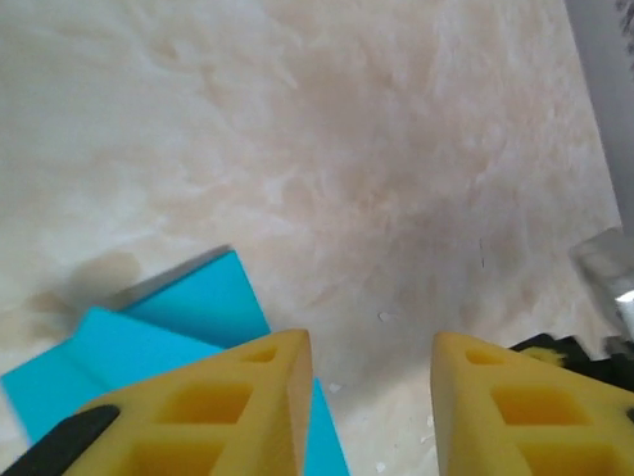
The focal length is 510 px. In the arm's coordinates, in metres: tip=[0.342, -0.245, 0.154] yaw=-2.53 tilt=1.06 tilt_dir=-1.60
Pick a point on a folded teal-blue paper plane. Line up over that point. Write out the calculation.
Folded teal-blue paper plane: at (158, 341)
Going straight down, the gripper lands at: (111, 347)
Error right in the picture ≈ 0.015 m
Error up in the picture ≈ 0.002 m
Picture right, in the arm's axes = (cos(yaw), sin(yaw)) = (cos(-2.53), sin(-2.53)) = (-0.819, -0.574)
Picture up, in the arm's axes = (-sin(yaw), cos(yaw)) = (0.574, -0.819)
Move = error right × picture right + error up × picture up = 0.015 × (-0.819, -0.574) + 0.002 × (0.574, -0.819) = (-0.011, -0.010) m
Goal = tip + move = (0.342, -0.245) + (-0.011, -0.010) = (0.331, -0.255) m
Length of the move = √((-0.011)² + (-0.010)²) = 0.015 m
Lined up before moving (within 0.02 m)? 0.015 < 0.02, so yes
